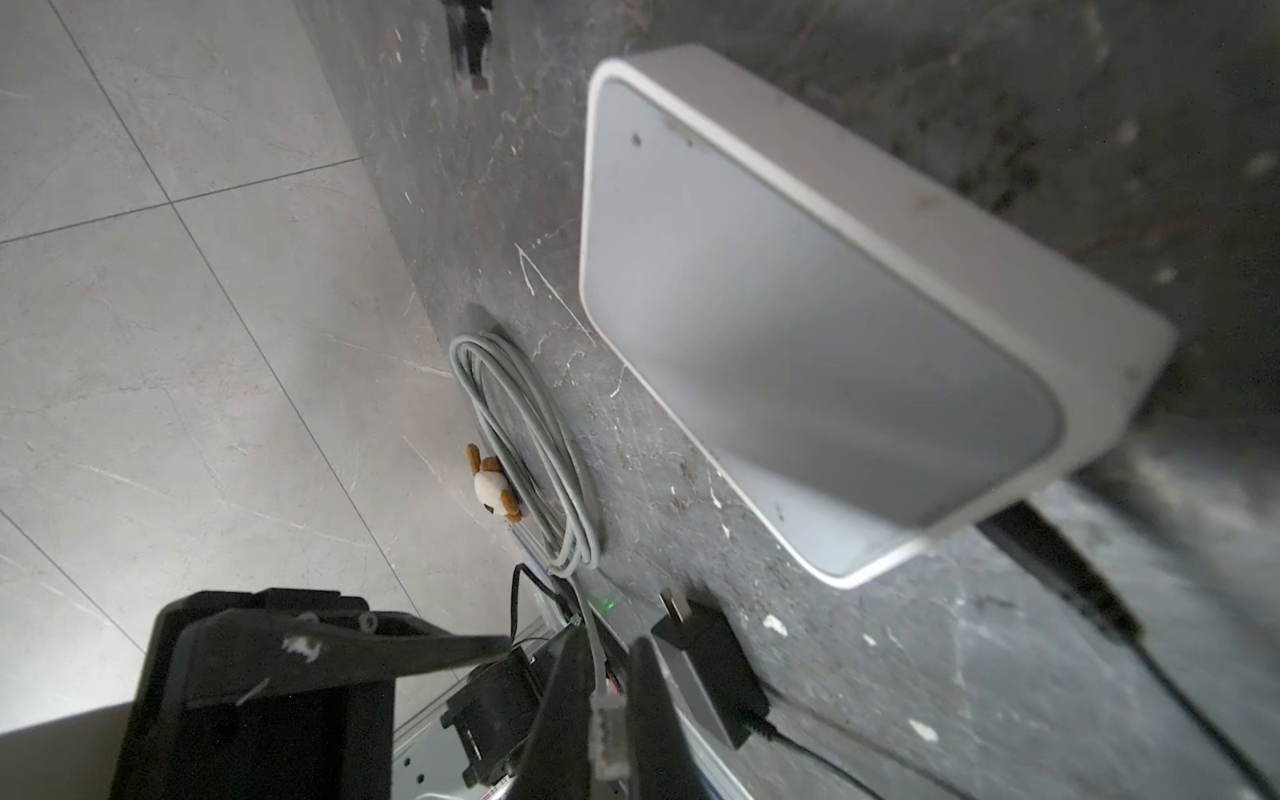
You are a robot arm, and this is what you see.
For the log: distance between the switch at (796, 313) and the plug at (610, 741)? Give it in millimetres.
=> I get 73 mm.
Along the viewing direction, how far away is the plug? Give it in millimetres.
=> The camera is 72 mm from the plug.
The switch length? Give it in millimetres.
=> 104 mm or so.
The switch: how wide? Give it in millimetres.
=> About 72 mm across.
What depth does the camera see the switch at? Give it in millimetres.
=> Looks like 77 mm.
